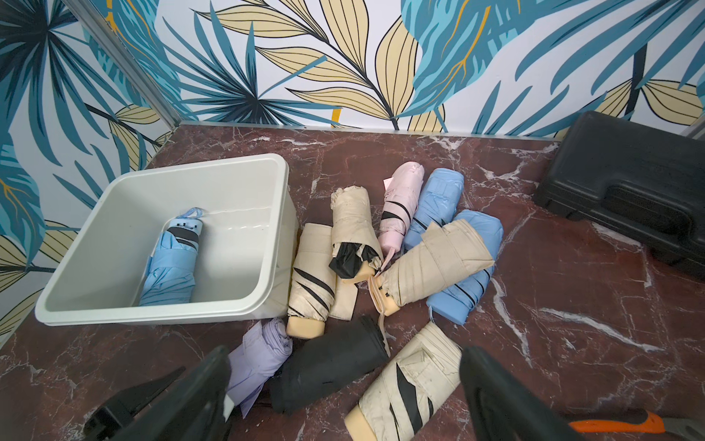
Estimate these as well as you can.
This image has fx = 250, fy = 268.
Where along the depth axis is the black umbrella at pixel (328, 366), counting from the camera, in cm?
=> 30.9
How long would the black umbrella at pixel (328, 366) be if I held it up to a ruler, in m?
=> 0.158
